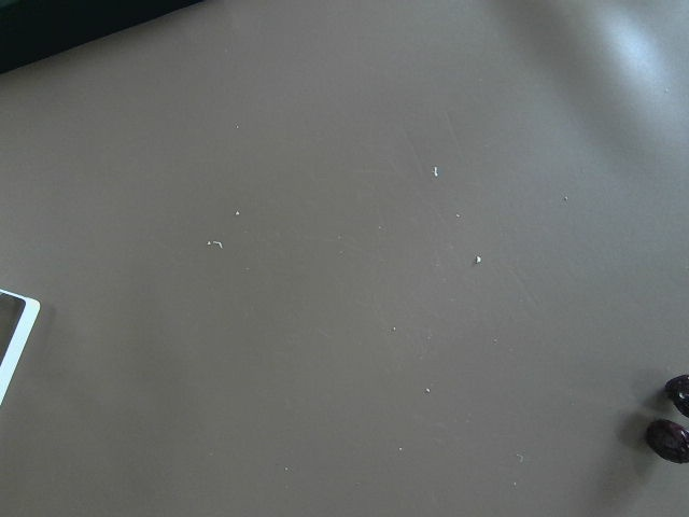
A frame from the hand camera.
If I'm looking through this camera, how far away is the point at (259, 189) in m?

0.362

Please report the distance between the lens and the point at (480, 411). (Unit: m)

0.329

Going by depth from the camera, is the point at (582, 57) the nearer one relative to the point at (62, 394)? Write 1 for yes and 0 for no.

0

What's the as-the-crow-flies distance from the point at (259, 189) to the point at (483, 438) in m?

0.229

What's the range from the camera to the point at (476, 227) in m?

0.356

